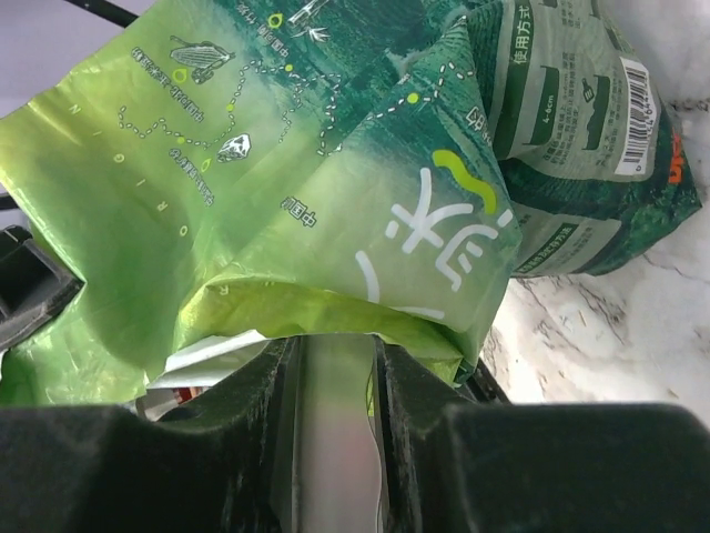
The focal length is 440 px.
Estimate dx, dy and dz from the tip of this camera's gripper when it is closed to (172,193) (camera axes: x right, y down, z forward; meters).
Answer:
(-0.060, -0.046, 0.005)

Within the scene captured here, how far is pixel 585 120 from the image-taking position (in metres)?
0.138

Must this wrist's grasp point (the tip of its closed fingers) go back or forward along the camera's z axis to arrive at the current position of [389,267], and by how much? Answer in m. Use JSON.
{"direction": "back", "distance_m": 0.038}

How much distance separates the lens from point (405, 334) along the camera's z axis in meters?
0.119

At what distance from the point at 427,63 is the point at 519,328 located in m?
0.204

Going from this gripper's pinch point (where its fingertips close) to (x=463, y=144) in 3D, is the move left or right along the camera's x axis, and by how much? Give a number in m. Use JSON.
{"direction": "right", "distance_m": 0.033}

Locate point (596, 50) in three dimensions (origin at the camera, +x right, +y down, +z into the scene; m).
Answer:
(0.077, -0.071, 0.140)

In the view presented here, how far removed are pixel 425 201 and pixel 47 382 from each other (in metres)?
0.136

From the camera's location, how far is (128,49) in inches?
5.95

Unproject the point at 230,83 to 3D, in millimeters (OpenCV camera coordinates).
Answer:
(-41, -60, 140)

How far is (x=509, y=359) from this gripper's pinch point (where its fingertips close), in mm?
182

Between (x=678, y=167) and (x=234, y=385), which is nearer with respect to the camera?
(x=234, y=385)

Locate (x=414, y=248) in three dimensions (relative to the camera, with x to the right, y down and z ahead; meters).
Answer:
(0.014, -0.005, 0.111)

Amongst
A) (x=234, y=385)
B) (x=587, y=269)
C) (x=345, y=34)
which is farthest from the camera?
(x=587, y=269)

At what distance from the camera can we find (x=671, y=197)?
0.534 feet

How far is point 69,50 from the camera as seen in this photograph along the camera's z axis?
521 mm

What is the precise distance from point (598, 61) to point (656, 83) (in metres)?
0.053

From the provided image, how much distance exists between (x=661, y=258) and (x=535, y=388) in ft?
0.399

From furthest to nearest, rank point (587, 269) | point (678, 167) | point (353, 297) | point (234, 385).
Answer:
1. point (587, 269)
2. point (678, 167)
3. point (353, 297)
4. point (234, 385)

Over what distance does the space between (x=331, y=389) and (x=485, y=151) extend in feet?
0.250

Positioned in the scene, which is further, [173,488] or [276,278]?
[276,278]

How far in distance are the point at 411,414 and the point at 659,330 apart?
0.596 feet

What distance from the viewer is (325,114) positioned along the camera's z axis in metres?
0.129

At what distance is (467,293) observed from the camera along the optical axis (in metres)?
0.117

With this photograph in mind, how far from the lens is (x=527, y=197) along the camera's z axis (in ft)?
0.480

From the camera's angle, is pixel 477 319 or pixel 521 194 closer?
pixel 477 319

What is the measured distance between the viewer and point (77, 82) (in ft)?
0.514
